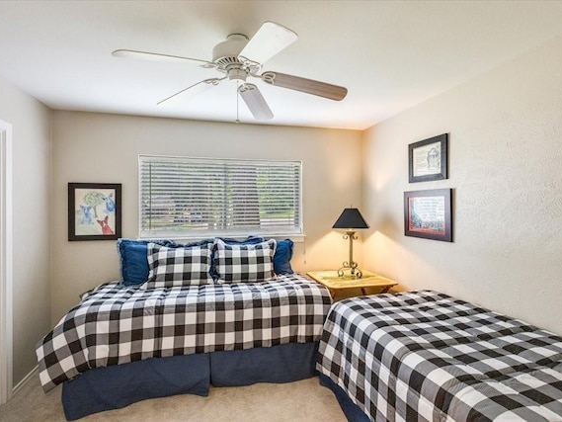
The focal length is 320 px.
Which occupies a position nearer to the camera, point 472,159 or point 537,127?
point 537,127

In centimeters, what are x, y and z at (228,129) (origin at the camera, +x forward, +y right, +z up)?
(362, -59, 91)

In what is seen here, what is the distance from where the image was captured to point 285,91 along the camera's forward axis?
2.67 meters

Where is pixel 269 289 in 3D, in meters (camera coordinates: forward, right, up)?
(2.74, -0.10, -0.66)

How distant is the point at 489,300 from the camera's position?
2.37 m

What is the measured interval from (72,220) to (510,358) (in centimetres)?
361

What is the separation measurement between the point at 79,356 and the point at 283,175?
2.60 meters

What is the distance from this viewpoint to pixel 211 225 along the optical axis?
359cm

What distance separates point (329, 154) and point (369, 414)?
2821 millimetres

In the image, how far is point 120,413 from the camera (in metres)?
2.18

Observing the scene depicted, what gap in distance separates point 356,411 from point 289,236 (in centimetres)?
206

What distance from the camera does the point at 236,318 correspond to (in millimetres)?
2469

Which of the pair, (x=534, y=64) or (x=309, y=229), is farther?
(x=309, y=229)

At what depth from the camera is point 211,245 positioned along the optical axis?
3209 millimetres

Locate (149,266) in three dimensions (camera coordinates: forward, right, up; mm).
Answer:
(2952, -1212, -510)

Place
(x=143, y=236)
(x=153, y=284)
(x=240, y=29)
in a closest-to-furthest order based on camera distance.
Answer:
(x=240, y=29), (x=153, y=284), (x=143, y=236)

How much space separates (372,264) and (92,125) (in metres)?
3.40

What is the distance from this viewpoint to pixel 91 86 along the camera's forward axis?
2512mm

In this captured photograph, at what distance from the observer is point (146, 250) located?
3.04 metres

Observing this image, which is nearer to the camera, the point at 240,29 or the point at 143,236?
the point at 240,29

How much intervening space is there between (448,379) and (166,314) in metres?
1.83

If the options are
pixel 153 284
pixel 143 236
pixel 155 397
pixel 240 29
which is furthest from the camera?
pixel 143 236

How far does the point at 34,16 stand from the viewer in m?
1.59
